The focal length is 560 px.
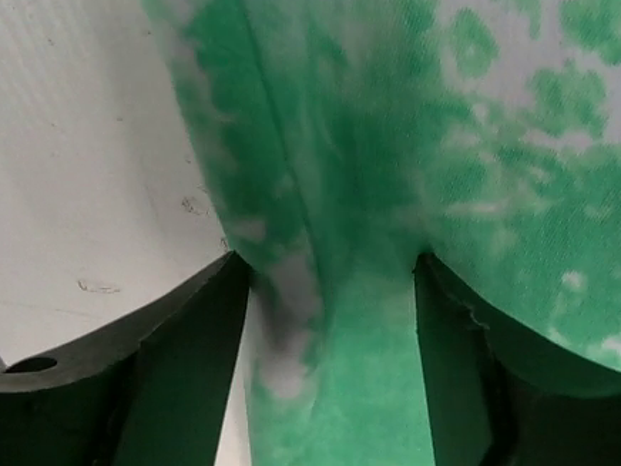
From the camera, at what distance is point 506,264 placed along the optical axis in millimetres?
133

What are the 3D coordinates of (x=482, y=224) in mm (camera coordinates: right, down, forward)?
(41, -2, 131)

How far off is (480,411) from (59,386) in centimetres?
5.3

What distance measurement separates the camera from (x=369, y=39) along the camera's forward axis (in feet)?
0.362

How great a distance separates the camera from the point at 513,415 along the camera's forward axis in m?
0.061

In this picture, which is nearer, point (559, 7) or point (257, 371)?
point (559, 7)

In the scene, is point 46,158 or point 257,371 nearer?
point 46,158

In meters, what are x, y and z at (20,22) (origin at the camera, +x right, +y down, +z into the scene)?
(-0.066, -0.048, 0.128)

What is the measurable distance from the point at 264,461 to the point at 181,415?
0.117 metres

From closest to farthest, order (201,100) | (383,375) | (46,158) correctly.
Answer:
1. (201,100)
2. (46,158)
3. (383,375)

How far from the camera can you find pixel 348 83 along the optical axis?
0.118 m

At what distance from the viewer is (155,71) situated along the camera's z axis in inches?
5.09

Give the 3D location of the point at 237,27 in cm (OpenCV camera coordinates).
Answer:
(-1.5, -4.3, 11.7)

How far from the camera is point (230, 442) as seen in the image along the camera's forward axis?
230mm

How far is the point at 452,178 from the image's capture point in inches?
4.92

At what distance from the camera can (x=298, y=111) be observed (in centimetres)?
12.6

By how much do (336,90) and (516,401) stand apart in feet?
0.261

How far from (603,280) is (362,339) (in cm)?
7.0

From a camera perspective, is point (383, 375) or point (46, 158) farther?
point (383, 375)

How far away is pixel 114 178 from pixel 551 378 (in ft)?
0.402

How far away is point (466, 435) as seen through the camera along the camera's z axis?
3.43 inches

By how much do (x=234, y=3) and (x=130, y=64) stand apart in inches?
1.23

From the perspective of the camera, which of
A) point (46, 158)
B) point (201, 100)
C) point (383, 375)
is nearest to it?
point (201, 100)
